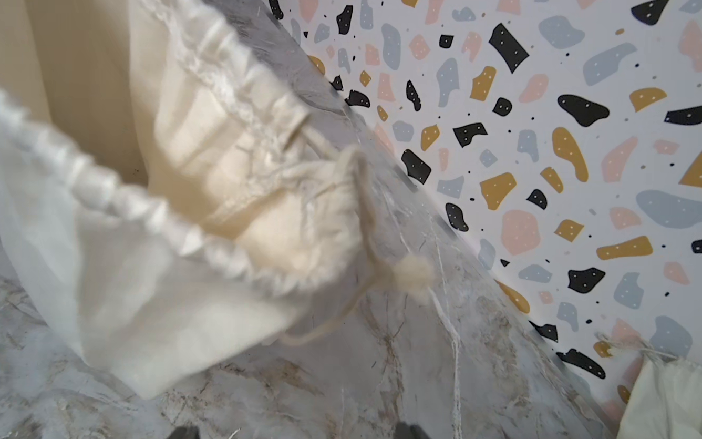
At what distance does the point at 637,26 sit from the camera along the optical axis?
39.9 cm

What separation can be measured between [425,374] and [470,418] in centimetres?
6.4

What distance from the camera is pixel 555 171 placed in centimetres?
47.9

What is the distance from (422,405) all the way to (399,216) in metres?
0.236

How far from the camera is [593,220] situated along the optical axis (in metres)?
0.469

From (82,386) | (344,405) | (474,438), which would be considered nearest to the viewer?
(82,386)

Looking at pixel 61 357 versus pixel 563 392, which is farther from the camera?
pixel 563 392

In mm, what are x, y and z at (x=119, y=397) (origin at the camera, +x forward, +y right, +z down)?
(257, -190, 136)

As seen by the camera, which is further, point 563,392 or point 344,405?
point 563,392

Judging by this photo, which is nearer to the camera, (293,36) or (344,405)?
(344,405)

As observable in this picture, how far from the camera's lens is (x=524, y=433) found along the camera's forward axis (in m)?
0.423

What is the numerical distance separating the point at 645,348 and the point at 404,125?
1.337 feet

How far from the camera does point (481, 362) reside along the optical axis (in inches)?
17.68

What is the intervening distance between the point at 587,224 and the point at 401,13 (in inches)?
14.06

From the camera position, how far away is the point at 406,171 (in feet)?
1.992

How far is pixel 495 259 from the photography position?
560 millimetres

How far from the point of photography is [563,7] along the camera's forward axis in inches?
16.88

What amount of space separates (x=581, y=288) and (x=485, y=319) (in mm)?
125

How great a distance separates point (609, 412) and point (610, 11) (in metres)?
0.438

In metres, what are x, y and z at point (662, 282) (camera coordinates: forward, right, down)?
(0.443, 0.340, 0.067)

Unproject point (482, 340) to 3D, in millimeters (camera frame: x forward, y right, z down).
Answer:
(467, 161, 145)

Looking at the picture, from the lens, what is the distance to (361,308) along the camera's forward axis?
0.411 metres

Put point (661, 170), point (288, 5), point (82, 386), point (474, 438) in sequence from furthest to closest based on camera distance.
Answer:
point (288, 5) > point (661, 170) > point (474, 438) > point (82, 386)
